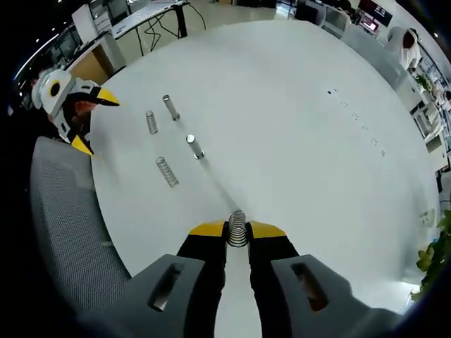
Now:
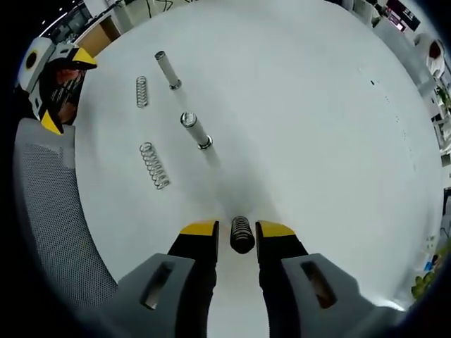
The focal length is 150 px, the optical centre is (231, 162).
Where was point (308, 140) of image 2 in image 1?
[271, 147]
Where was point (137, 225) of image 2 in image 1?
[153, 216]
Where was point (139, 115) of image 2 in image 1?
[151, 139]
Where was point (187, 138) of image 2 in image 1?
[188, 152]
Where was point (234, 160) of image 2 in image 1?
[220, 165]
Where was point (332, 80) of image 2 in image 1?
[293, 99]
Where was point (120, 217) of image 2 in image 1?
[139, 212]
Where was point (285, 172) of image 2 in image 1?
[255, 170]
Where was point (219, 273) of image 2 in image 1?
hidden
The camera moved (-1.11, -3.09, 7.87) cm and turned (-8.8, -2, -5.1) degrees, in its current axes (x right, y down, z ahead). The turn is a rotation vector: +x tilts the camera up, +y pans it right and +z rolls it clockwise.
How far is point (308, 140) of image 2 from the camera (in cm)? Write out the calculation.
In image 1: (271, 147)
Lens distortion: too large to triangulate
Estimated depth ~ 15.8 cm
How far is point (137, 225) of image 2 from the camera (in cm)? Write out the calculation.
In image 1: (153, 216)
Lens distortion: too large to triangulate
Estimated depth ~ 13.6 cm
